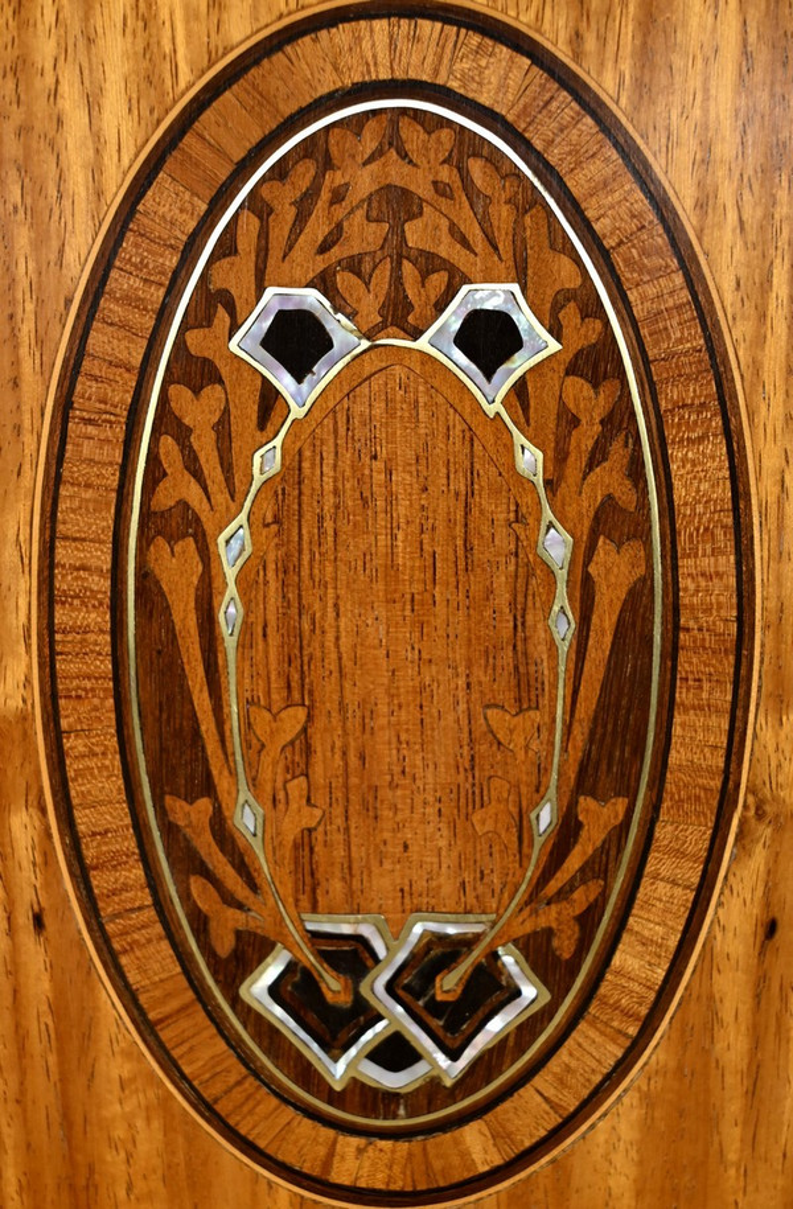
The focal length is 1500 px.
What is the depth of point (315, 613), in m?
0.316
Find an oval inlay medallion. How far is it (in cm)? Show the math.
Location: (391, 601)
Opposite edges: (391, 19), (401, 1193)
Span in the image = sqrt((401 - 391)^2 + (1193 - 19)^2) = 1174 px
Physical span ≈ 24.6 cm
Distance = focal length * physical span / span in the image = 1500 * 24.6 / 1174 = 31.4 cm
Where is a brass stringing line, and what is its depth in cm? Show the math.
Location: (658, 580)
Opposite edges: (397, 97), (413, 1119)
Span in the image = sqrt((413 - 397)^2 + (1119 - 97)^2) = 1022 px
Physical span ≈ 20.8 cm
Distance = focal length * physical span / span in the image = 1500 * 20.8 / 1022 = 30.5 cm
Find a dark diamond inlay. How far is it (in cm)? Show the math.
Location: (457, 1010)
Opposite edges: (399, 969), (496, 1014)
Span in the image = sqrt((496 - 399)^2 + (1014 - 969)^2) = 107 px
Physical span ≈ 2.3 cm
Distance = focal length * physical span / span in the image = 1500 * 2.3 / 107 = 32.2 cm
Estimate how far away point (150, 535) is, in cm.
31.3
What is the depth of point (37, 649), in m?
0.317
